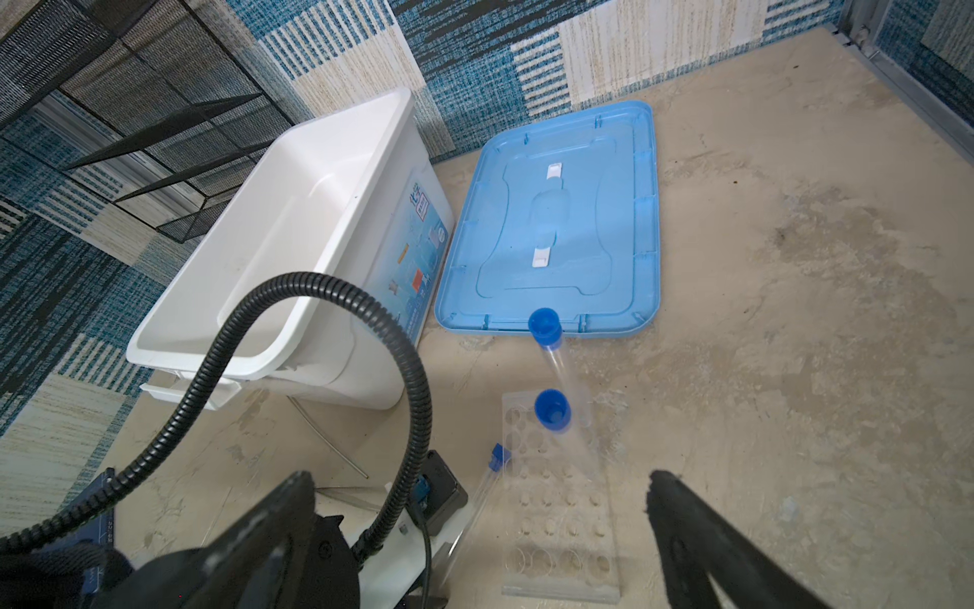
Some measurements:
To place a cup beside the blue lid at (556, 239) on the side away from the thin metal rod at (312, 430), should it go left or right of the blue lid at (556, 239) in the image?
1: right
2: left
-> 1
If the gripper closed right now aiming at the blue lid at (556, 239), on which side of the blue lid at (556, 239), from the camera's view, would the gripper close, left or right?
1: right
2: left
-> 2
